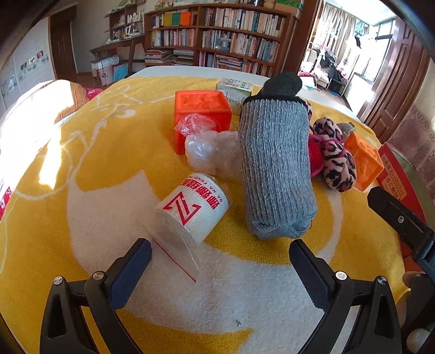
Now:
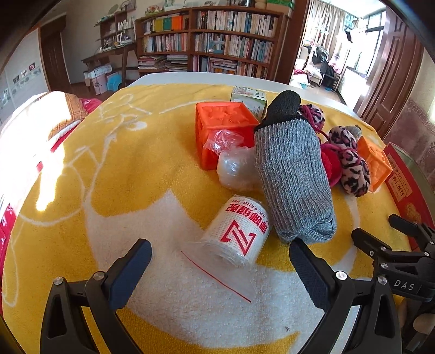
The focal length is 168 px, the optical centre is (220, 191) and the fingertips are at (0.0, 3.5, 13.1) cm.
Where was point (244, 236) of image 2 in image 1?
[187, 206]
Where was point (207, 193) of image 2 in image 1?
[175, 175]
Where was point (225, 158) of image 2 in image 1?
[190, 141]
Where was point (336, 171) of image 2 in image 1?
[317, 162]
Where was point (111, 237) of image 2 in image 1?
[85, 211]
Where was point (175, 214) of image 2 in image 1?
[142, 192]
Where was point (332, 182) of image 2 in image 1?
[312, 174]
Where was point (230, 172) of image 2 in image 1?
[193, 154]
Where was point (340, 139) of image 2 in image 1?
[323, 129]
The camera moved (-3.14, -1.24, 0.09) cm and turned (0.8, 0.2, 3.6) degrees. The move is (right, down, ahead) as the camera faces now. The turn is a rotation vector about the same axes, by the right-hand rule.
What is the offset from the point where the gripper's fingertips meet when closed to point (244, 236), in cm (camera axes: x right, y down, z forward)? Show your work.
In image 1: (187, 206)
Lens distortion: small
Corrected for the turn = (187, 206) rotated by (-0.8, -0.2, -3.6) degrees = (187, 210)
Disparity in x = 187 - 244 = -57 px
Pixels from centre = 187 - 220 = -33 px
Depth = (focal length · move right - pixels from centre · move ahead) / disparity = (168 · (-3.14) - (-33) · 0.09) / (-57) = (-527.52 - (-2.97)) / (-57) = -524.55 / (-57) = 9.2 cm
Right of the camera = (x - centre x) · depth / focal length = (244 - 220) · 9.2 / 168 = 1.3 cm
Down from the camera = (y - centre y) · depth / focal length = (236 - 191) · 9.2 / 168 = 2.5 cm
From the fingertips = (right, down, depth) - fingertips = (1.3, 2.5, 9.2) - (0.0, 3.5, 13.1) = (1.3, -1.0, -3.9) cm
Between the fingers? no
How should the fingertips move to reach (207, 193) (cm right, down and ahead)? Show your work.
In image 1: (175, 175)
Lens distortion: small
Corrected for the turn = (175, 175) rotated by (-0.8, -0.2, -3.6) degrees = (174, 180)
Disparity in x = 174 - 207 = -33 px
Pixels from centre = 174 - 220 = -46 px
Depth = (focal length · move right - pixels from centre · move ahead) / disparity = (168 · (-3.14) - (-46) · 0.09) / (-33) = (-527.52 - (-4.14)) / (-33) = -523.38 / (-33) = 15.9 cm
Right of the camera = (x - centre x) · depth / focal length = (207 - 220) · 15.9 / 168 = -1.2 cm
Down from the camera = (y - centre y) · depth / focal length = (193 - 191) · 15.9 / 168 = 0.2 cm
From the fingertips = (right, down, depth) - fingertips = (-1.2, 0.2, 15.9) - (0.0, 3.5, 13.1) = (-1.2, -3.3, 2.8) cm
Between the fingers? no
